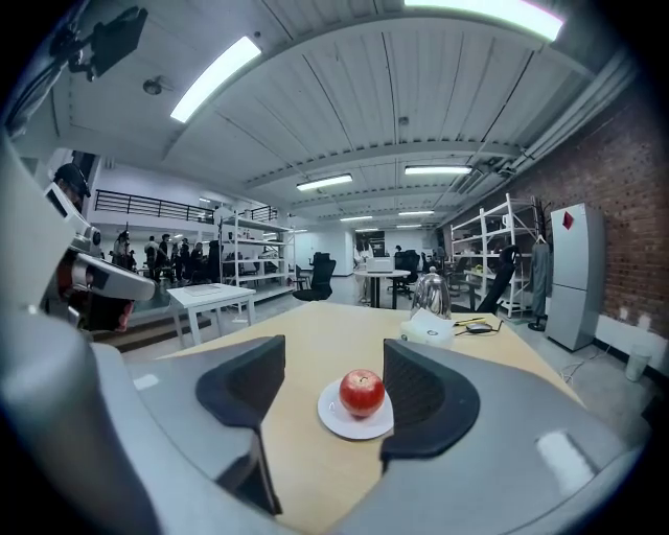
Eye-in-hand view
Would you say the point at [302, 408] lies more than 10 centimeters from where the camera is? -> Yes
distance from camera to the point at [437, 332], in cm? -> About 34.6 centimeters
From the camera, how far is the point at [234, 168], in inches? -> About 102.1 inches
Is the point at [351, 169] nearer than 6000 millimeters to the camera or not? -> Yes
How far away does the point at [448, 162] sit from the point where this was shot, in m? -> About 2.433 meters
